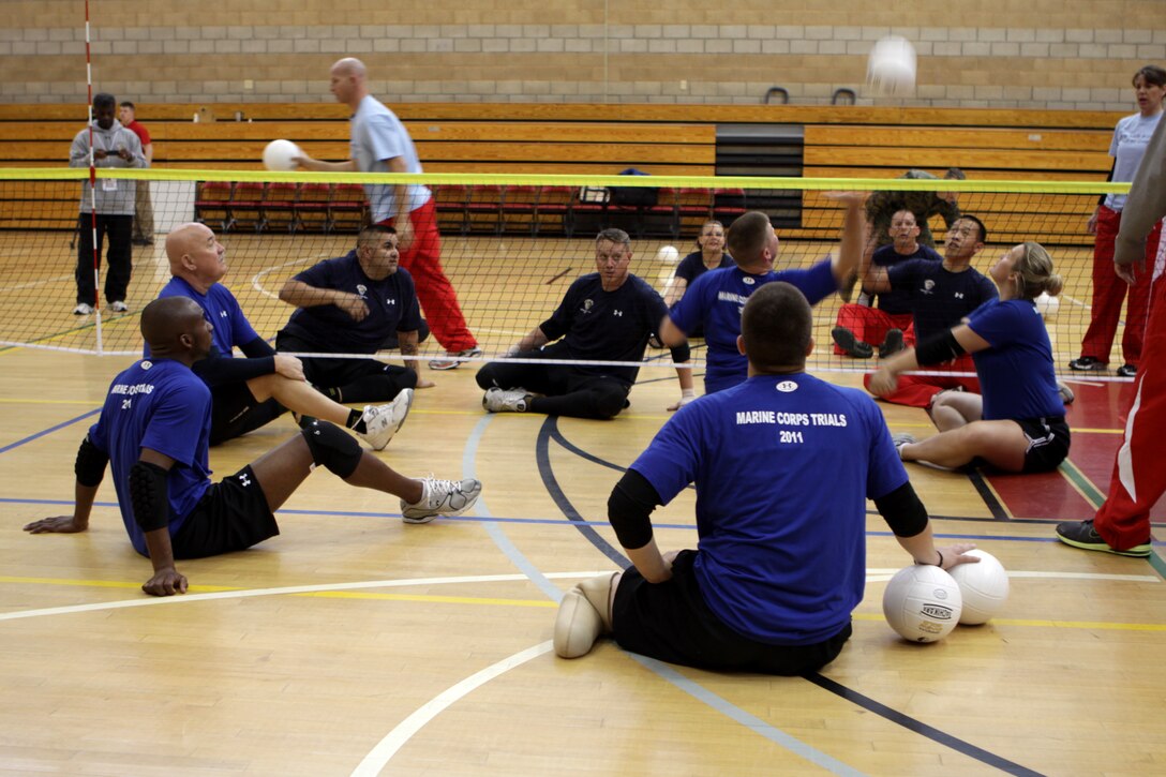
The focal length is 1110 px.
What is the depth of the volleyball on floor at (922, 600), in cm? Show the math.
Opposite edges: (882, 604), (962, 604)
Actual span ≈ 29.6 cm
Span in pixels = 962 − 882 = 80 px
Depth = focal length × actual span / span in pixels = 1110 × 29.6 / 80 = 410.7 cm
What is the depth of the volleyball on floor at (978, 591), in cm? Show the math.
Opposite edges: (976, 548), (976, 625)
Actual span ≈ 29.9 cm
Span in pixels = 625 − 548 = 77 px
Depth = focal length × actual span / span in pixels = 1110 × 29.9 / 77 = 431.0 cm
